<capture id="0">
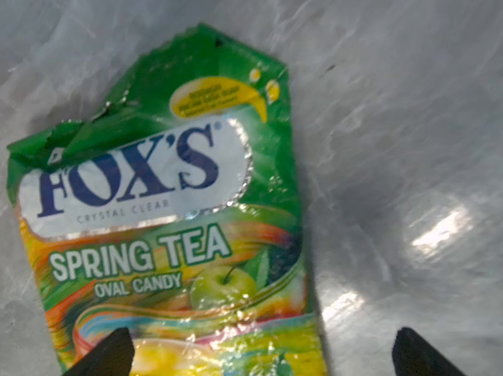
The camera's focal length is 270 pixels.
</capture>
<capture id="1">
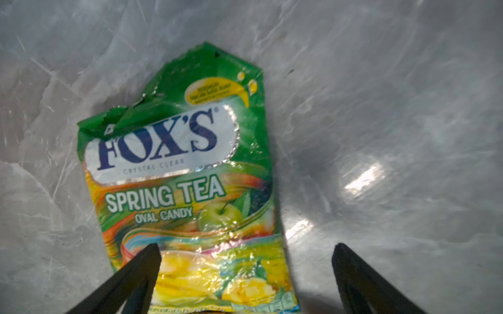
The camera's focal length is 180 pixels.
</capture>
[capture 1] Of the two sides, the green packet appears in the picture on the left.
